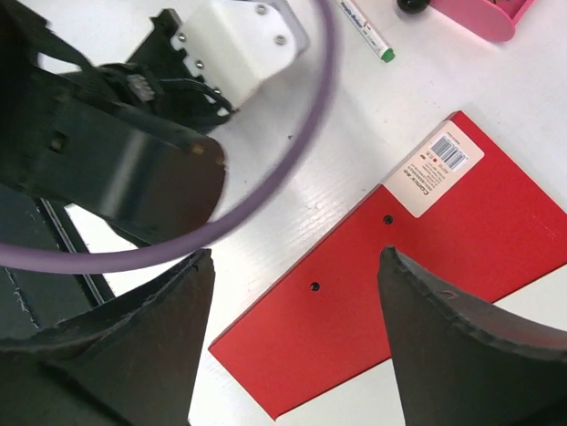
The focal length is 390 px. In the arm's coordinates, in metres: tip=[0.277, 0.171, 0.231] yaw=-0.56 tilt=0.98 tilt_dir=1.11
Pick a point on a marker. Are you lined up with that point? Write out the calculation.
Marker: pixel (374, 40)
Where the gripper would land, going straight down: (330, 250)
Offset right in the image ≈ 0.042 m
Offset up in the image ≈ 0.193 m
Image right, in the arm's axes = (cos(yaw), sin(yaw)) = (cos(-0.56), sin(-0.56)) = (0.847, -0.531)
Image up, in the arm's axes = (-sin(yaw), cos(yaw)) = (0.531, 0.847)
Move = offset right · image right + offset up · image up = 0.042 · (0.847, -0.531) + 0.193 · (0.531, 0.847) = (0.138, 0.141) m
Goal = tip + move = (0.277, 0.171) + (0.138, 0.141) = (0.415, 0.312) m
Distance to move = √(0.138² + 0.141²) = 0.197 m
Lined up (within 0.02 m)? 0.197 ≥ 0.02, so no
